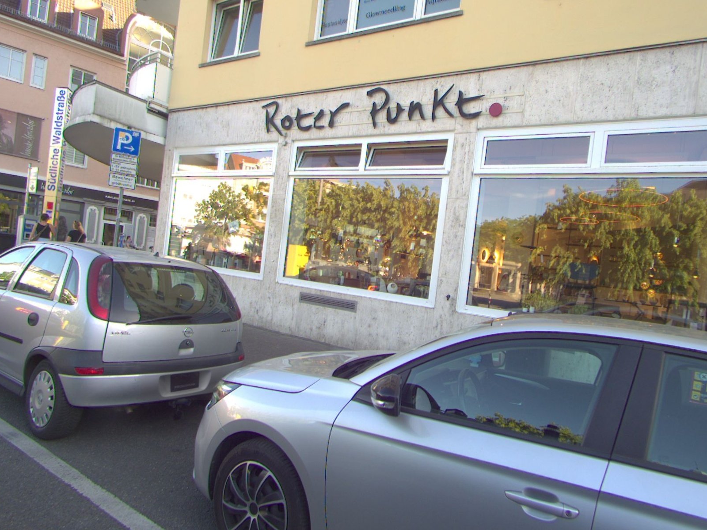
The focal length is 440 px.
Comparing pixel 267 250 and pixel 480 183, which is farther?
pixel 267 250

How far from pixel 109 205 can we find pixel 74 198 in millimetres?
1605

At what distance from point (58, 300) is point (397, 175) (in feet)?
16.1

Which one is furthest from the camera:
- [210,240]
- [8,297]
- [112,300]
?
[210,240]

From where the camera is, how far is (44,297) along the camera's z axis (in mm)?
3915

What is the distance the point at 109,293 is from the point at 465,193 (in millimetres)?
4709

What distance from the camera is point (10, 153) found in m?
23.0

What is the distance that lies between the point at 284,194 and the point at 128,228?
21363 millimetres

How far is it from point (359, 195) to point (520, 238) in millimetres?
6878

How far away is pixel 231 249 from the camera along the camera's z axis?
9.36m

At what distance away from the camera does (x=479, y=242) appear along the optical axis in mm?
6370

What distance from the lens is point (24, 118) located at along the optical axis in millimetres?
23236

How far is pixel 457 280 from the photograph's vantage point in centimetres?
634

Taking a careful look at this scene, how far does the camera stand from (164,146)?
35.0 feet

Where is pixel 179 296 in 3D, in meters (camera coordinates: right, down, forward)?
(-1.48, 0.26, 3.82)

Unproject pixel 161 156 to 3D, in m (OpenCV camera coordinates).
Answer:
(-4.96, -2.71, 11.72)

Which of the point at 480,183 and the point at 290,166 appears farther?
the point at 290,166

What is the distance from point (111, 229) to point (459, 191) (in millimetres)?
29173

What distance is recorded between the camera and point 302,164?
27.9 feet

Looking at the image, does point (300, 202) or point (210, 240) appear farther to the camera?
point (210, 240)

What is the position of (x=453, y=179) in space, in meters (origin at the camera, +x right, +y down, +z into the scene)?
(1.50, -1.22, 6.49)

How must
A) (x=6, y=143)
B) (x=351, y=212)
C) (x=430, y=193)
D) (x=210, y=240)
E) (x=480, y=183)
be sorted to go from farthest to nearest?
(x=6, y=143) > (x=351, y=212) > (x=430, y=193) > (x=210, y=240) > (x=480, y=183)

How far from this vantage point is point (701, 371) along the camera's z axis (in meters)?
1.50
